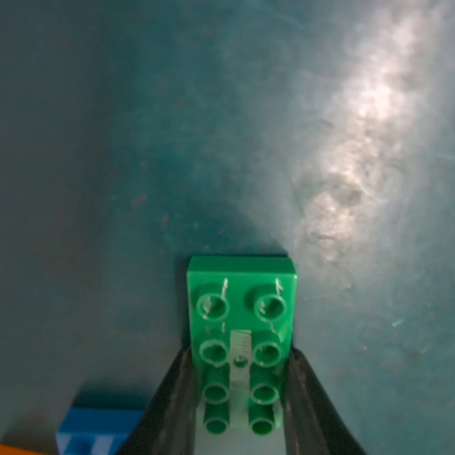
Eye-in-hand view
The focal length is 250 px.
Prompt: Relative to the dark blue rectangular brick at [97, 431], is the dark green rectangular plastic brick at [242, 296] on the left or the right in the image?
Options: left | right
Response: right

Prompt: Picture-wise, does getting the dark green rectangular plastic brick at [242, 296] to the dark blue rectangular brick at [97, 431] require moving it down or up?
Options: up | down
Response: down

